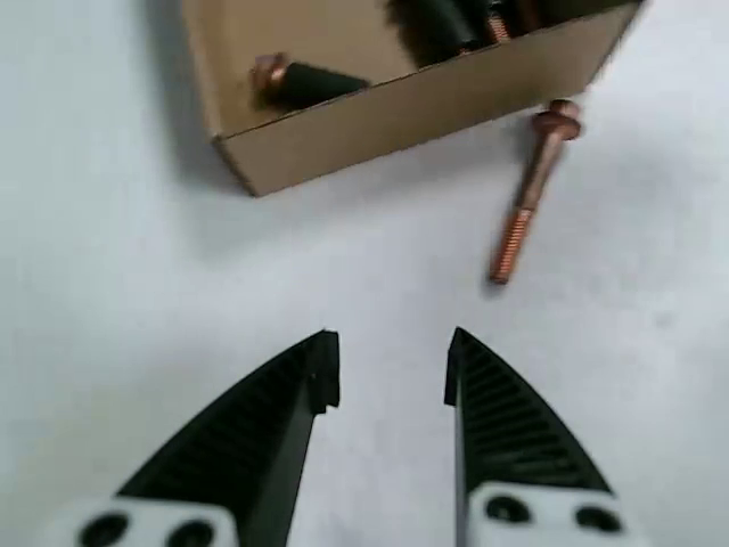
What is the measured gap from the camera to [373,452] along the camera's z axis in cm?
19.4

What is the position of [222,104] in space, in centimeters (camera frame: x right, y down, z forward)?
(-5.8, -6.9, 21.1)

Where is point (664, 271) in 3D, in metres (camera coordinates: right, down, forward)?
(0.117, -0.001, 0.201)

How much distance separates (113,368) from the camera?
0.694 feet

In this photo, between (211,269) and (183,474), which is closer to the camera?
(183,474)

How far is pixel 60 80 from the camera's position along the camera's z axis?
0.252 metres

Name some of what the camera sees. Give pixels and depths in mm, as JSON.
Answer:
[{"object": "bolt", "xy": [534, 189], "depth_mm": 206}]

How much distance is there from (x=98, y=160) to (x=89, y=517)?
0.674 ft

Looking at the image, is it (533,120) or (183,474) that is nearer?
(183,474)

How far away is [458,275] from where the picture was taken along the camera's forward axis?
209mm

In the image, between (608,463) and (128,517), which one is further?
(608,463)

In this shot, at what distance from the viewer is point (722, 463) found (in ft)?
0.598

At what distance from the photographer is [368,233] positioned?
0.217 metres

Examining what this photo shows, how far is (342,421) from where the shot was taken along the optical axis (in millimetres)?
198

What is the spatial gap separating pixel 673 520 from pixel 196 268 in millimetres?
204

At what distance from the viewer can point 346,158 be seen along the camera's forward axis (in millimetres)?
213

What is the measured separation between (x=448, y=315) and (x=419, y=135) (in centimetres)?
7.6

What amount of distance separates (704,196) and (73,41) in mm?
299
